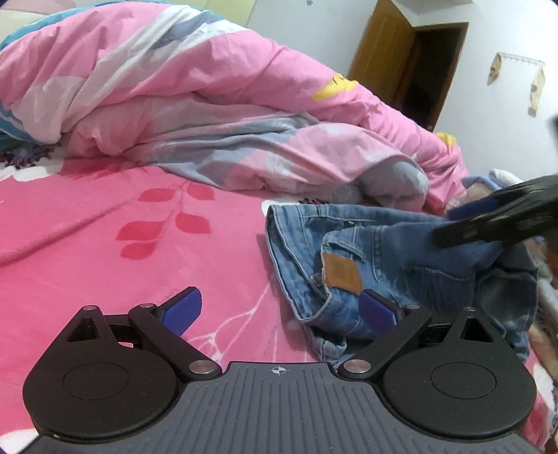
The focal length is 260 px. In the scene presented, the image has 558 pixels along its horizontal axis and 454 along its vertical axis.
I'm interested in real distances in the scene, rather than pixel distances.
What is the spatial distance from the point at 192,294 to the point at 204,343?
0.194 ft

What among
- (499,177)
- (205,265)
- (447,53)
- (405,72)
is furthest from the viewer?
(405,72)

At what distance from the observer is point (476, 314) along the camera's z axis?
0.255 feet

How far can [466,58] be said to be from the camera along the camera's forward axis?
4.467 ft

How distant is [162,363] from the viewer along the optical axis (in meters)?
0.06

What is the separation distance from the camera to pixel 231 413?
4.6 centimetres

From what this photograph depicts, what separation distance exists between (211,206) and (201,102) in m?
0.17

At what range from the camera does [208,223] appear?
1.040 feet

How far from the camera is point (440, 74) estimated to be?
173.5 cm

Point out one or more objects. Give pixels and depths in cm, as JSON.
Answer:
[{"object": "bulky quilt", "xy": [195, 98], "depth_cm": 35.4}]

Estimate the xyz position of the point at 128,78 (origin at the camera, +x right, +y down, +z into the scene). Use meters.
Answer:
(-0.208, -0.210, 0.271)

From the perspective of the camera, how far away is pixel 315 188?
18.12 inches

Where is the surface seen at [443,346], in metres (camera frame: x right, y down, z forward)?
(0.051, 0.036, 0.063)

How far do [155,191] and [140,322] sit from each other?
287 millimetres

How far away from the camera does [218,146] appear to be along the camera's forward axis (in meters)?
0.40

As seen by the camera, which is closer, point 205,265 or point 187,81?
point 205,265

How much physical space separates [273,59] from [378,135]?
0.26 m

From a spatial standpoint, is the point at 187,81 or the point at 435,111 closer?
the point at 187,81
